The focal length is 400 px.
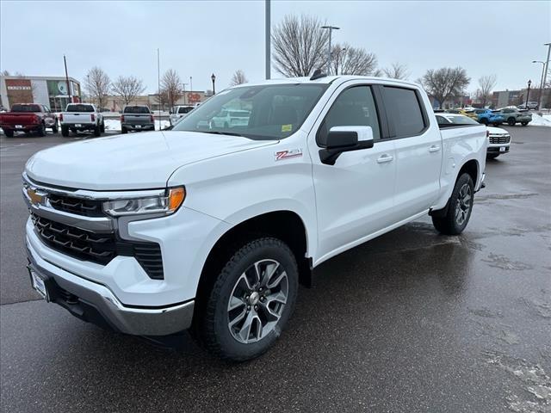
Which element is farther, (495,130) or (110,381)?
(495,130)

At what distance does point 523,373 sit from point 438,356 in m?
0.51

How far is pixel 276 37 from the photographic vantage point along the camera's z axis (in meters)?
29.2

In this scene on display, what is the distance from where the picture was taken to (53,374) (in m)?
2.63

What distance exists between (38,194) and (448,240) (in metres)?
4.72

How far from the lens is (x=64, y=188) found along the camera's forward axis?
2207mm

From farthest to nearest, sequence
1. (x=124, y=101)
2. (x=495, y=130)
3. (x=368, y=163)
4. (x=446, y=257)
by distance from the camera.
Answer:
(x=124, y=101)
(x=495, y=130)
(x=446, y=257)
(x=368, y=163)

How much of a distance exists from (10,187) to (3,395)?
7704 mm

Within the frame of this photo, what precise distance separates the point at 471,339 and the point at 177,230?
2354 millimetres

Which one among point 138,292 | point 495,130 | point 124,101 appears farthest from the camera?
point 124,101

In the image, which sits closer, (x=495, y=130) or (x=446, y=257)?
(x=446, y=257)

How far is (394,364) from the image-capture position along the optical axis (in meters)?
2.72

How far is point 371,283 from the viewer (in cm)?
400

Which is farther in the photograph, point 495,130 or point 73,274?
point 495,130

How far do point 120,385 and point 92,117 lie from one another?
73.0ft

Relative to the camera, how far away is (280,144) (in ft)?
8.72

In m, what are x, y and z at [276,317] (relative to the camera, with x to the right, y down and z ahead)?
(0.01, 0.78, 2.83)

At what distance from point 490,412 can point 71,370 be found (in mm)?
2606

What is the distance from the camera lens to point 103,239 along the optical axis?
83.7 inches

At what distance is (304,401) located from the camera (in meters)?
2.39

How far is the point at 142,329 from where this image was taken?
7.00 ft

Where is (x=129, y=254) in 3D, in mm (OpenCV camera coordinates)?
(-758, 248, 2094)

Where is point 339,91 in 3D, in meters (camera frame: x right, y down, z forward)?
(0.52, -0.94, 3.28)
